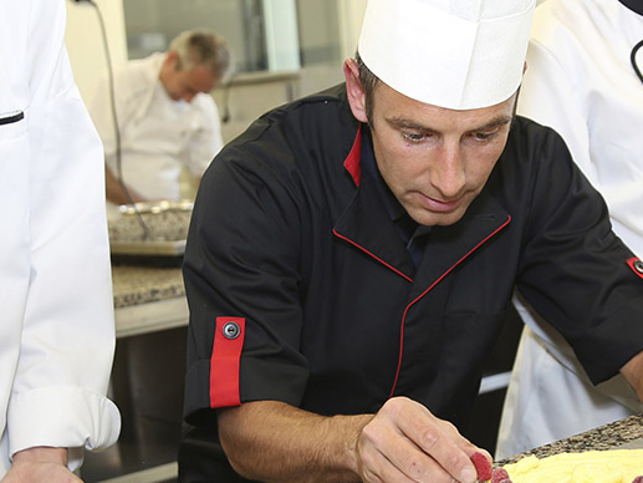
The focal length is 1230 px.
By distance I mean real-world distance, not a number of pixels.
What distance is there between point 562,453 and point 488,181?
0.44 meters

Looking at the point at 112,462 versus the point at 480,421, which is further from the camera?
the point at 480,421

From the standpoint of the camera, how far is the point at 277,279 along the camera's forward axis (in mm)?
1542

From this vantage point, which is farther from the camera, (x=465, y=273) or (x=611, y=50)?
(x=611, y=50)

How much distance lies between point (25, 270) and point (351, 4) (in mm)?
3102

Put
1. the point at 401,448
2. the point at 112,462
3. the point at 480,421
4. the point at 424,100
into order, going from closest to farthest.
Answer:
the point at 401,448 < the point at 424,100 < the point at 112,462 < the point at 480,421

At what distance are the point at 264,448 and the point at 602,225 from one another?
621 millimetres

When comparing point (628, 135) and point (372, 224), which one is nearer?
point (372, 224)

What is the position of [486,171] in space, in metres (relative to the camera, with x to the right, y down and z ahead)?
(0.20, -0.09, 1.50)

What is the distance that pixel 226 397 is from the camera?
146cm

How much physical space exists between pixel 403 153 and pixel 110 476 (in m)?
1.67

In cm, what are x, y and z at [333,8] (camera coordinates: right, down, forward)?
(5, -89, 469)

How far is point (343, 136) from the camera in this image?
165cm

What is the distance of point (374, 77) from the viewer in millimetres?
1541

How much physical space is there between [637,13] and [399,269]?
707mm

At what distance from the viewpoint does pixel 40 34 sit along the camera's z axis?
1.73m

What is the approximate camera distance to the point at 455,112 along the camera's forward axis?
4.76 ft

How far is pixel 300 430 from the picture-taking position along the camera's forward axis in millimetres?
1399

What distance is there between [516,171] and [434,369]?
0.30m

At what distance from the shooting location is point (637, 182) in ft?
6.57

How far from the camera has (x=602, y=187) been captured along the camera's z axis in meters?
2.04

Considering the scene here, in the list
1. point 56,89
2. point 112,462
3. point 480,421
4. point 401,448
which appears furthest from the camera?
point 480,421

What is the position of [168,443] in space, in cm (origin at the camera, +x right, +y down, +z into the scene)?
(-37, 49, 304)
